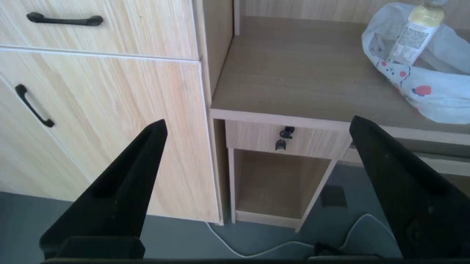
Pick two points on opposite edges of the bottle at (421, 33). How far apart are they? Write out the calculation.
True size ≈ 5.8 cm
Edges: (406, 24), (430, 38)
Size in the image = √((430 − 406)² + (38 − 24)²) = 28 px
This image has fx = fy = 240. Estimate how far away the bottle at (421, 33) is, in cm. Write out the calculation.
Distance = focal length × true size / size in the image = 240 × 5.8 / 28 = 49.7 cm
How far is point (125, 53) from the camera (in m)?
0.419
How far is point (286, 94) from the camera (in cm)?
52.5
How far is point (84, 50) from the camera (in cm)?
42.5
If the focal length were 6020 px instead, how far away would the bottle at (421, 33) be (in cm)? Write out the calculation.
Distance = focal length × true size / size in the image = 6020 × 5.8 / 28 = 1247.0 cm
